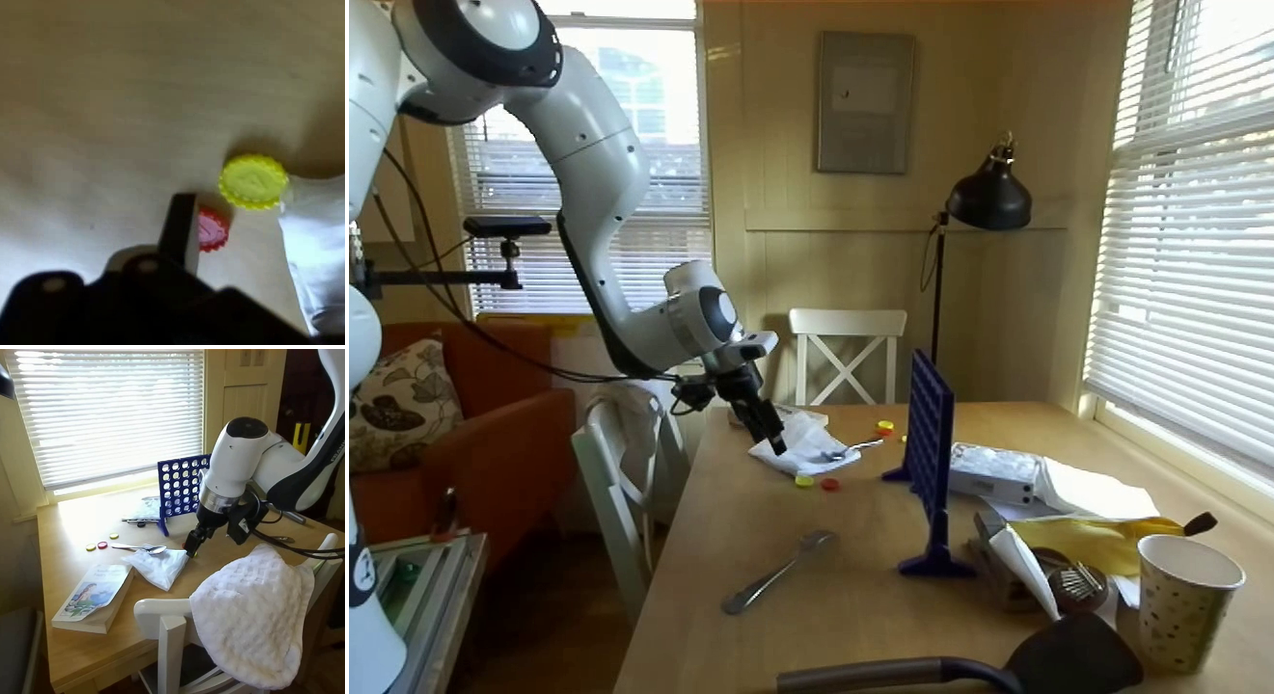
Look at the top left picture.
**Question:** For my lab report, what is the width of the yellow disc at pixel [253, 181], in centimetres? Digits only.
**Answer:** 3

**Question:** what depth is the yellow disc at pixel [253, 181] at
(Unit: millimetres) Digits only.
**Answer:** 245

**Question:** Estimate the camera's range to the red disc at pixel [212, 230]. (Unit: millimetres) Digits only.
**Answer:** 276

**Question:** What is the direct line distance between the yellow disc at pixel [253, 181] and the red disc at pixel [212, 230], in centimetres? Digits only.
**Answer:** 5

